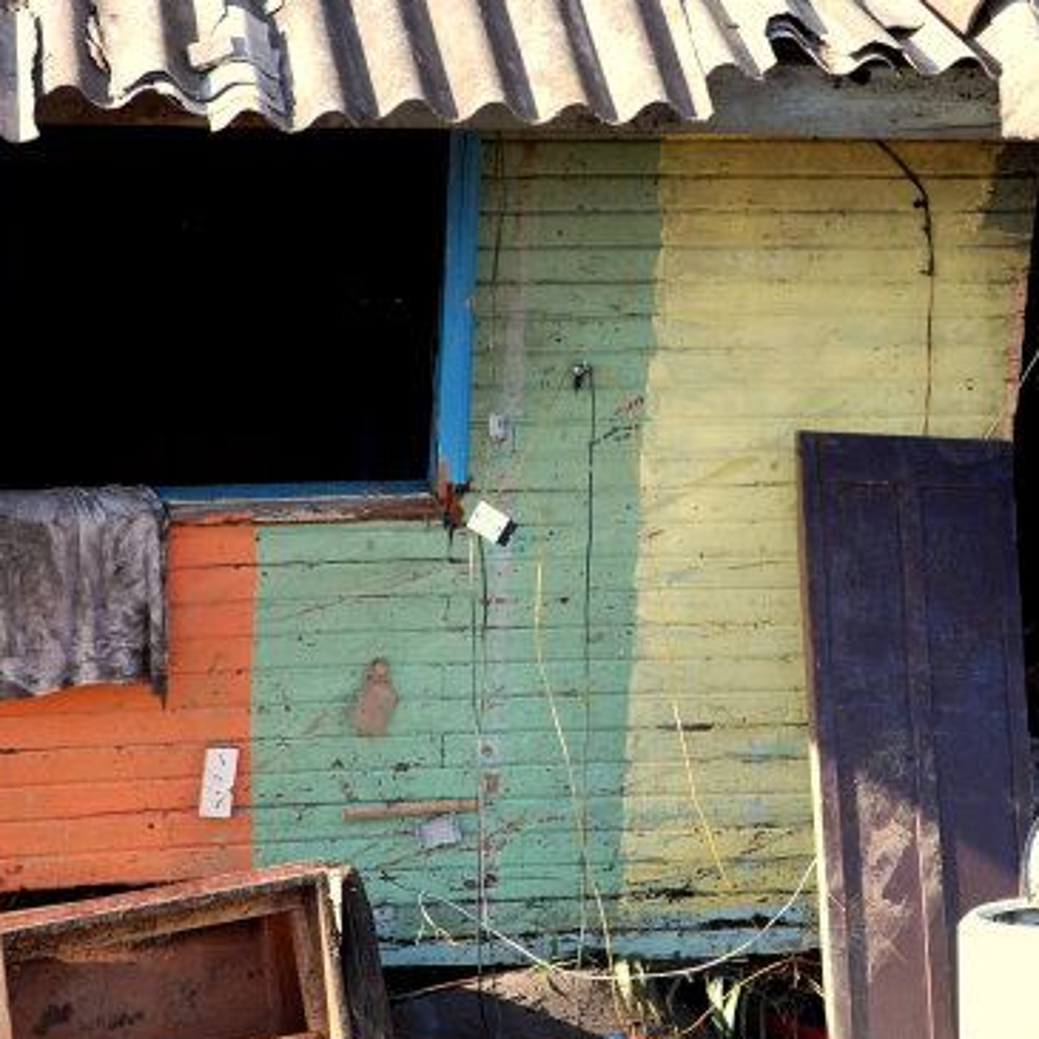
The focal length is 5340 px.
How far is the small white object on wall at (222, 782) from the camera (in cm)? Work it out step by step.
Edges: (222, 745), (214, 819)
Actual size ≈ 23.6 cm
Size in pixels = √((222 - 214)² + (819 - 745)²) = 74 px
Distance from the camera = focal length · actual size / size in pixels = 5340 · 23.6 / 74 = 1703.0 cm
